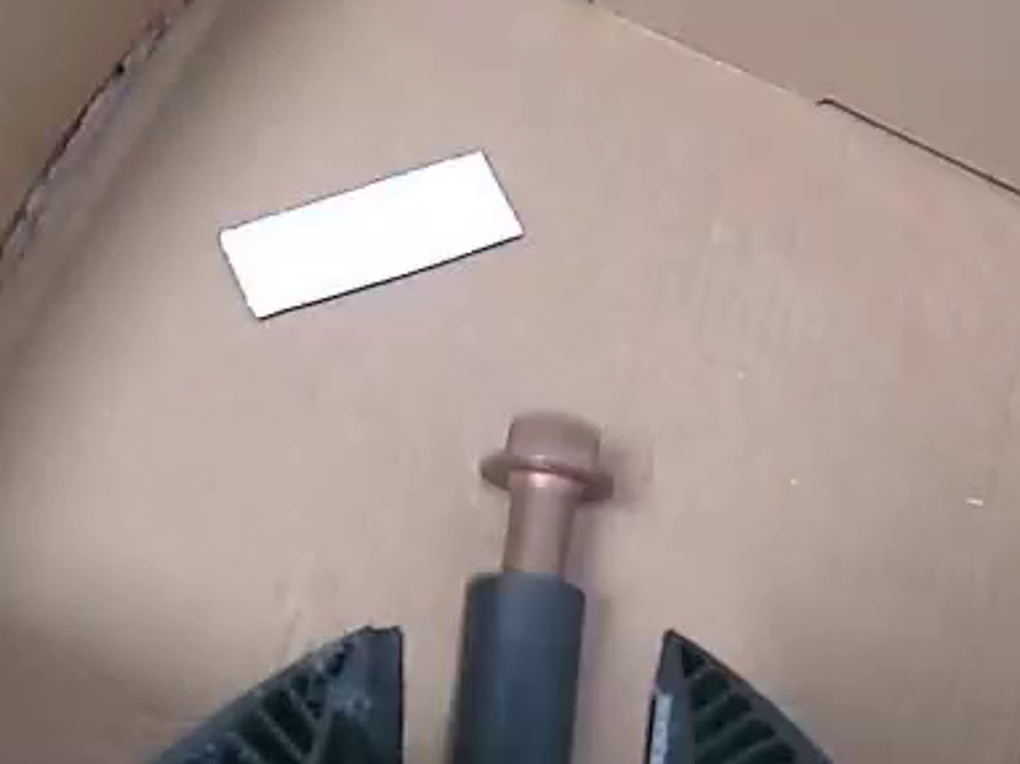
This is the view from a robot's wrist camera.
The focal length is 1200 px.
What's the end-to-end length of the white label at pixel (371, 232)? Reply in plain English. Somewhere around 2.0 inches.
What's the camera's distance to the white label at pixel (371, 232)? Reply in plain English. Maybe 8.2 inches.
